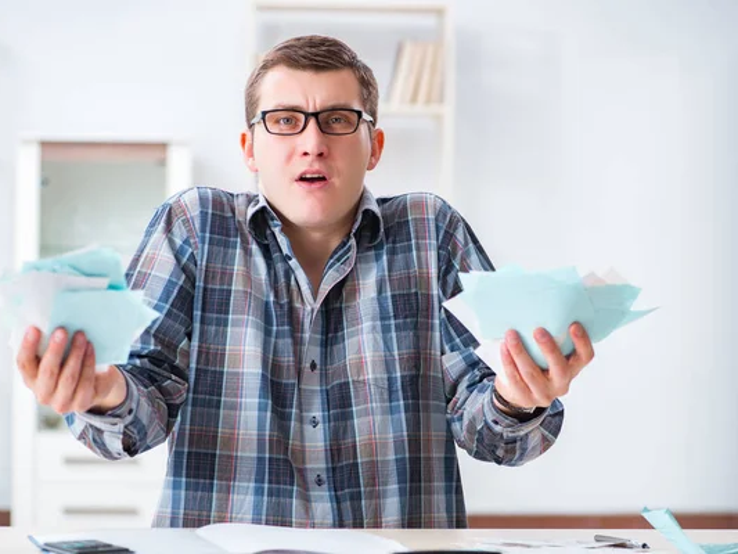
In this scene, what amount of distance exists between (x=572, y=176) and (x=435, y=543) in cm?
294

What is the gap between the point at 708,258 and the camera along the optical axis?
3.88 meters

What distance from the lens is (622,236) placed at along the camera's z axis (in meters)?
3.87

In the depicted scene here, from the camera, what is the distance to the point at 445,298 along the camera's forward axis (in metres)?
1.52

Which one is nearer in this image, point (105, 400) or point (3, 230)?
point (105, 400)

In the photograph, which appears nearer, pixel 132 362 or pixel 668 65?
pixel 132 362

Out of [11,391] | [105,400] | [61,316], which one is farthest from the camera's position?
[11,391]

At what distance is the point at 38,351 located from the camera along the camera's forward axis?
39.6 inches

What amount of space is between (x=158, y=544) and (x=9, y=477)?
113 inches

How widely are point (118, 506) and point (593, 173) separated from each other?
2.13 m

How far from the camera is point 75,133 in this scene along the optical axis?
369 cm

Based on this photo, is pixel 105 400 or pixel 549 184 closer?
pixel 105 400

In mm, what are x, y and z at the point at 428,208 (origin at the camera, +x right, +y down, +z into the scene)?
(94, -108, 1565)

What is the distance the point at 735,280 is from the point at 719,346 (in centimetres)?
27

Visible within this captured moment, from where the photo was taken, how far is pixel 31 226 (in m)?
3.35

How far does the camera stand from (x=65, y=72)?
12.1 ft

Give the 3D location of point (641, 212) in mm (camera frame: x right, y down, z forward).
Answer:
(1059, -250, 3878)

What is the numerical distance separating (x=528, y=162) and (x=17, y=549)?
10.0ft

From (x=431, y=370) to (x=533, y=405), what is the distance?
328 millimetres

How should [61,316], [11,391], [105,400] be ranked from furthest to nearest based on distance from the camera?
[11,391], [105,400], [61,316]

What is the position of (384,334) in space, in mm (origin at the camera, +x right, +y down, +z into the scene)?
(23, 86, 1482)

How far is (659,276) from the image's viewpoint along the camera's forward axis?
3879 millimetres

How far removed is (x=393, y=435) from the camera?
144 cm
